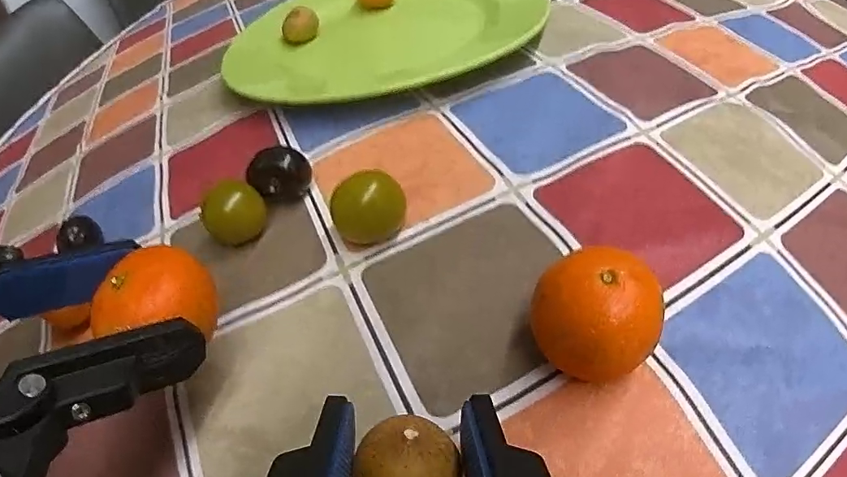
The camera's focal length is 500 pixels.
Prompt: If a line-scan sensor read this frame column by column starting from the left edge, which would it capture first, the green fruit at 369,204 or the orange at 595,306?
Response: The green fruit

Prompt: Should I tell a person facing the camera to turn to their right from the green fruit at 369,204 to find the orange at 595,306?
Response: No

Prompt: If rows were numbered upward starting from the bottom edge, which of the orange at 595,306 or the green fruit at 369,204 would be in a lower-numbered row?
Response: The orange

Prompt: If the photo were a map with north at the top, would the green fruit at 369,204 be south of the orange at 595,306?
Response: No

